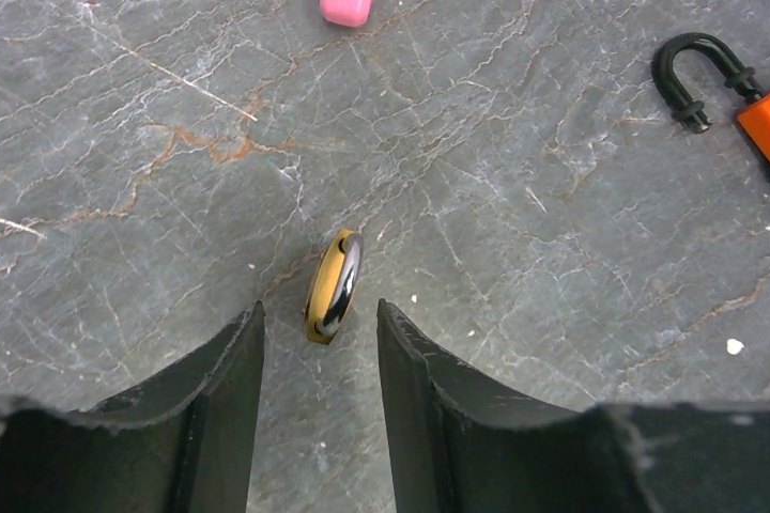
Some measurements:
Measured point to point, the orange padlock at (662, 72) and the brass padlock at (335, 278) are 17 centimetres apart.
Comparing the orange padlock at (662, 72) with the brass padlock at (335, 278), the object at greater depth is the orange padlock.
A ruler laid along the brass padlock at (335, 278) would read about 4 centimetres.
